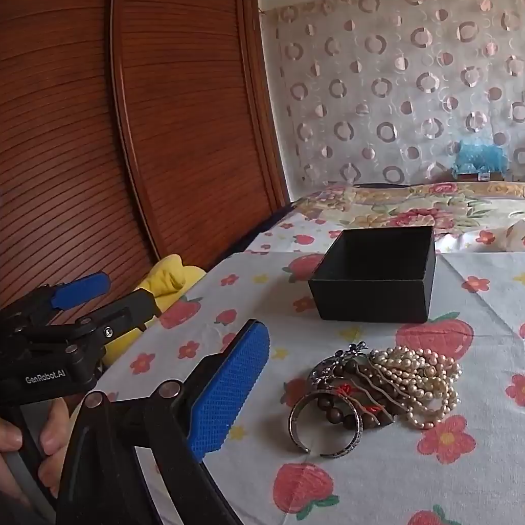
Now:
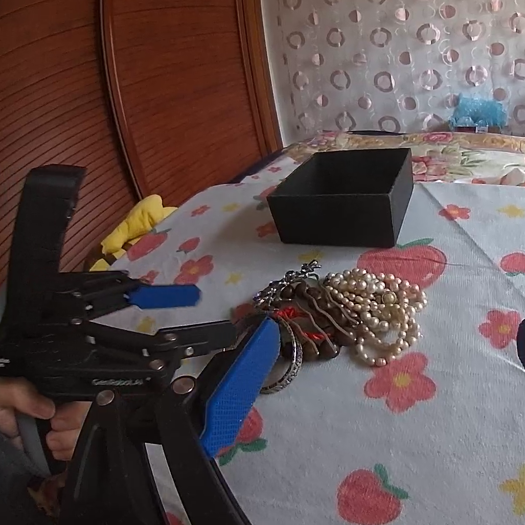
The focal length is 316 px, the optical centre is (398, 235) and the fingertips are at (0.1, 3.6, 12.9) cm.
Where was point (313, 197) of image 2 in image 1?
[352, 282]
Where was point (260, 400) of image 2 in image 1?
[327, 462]
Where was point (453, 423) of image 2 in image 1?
[491, 467]
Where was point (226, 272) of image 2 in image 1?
[271, 346]
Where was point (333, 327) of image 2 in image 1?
[386, 399]
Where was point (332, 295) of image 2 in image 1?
[382, 373]
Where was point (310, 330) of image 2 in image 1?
[367, 404]
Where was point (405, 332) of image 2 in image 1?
[447, 400]
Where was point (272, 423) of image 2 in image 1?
[341, 481]
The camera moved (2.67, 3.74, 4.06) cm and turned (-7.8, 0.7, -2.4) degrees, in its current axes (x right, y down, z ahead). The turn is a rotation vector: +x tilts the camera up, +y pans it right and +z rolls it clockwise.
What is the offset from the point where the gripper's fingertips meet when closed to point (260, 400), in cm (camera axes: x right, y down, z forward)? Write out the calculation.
In image 1: (327, 462)
Lens distortion: too large to triangulate
Depth by eye ~ 17.1 cm
Right of the camera ~ -9.0 cm
Down from the camera ~ 10.8 cm
Offset = (right, down, depth) - fingertips = (-9.0, 10.8, 17.1) - (0.1, 3.6, 12.9) = (-9.1, 7.2, 4.2) cm
Would the fingertips close on that exact spot? no
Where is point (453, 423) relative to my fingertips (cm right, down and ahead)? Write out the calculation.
In image 1: (491, 467)
Lens distortion: too large to triangulate
Depth by eye ~ 15.4 cm
Right of the camera ~ 3.1 cm
Down from the camera ~ 10.6 cm
Offset = (right, down, depth) - fingertips = (3.1, 10.6, 15.4) - (0.1, 3.6, 12.9) = (3.0, 7.0, 2.5) cm
Would the fingertips close on that exact spot? no
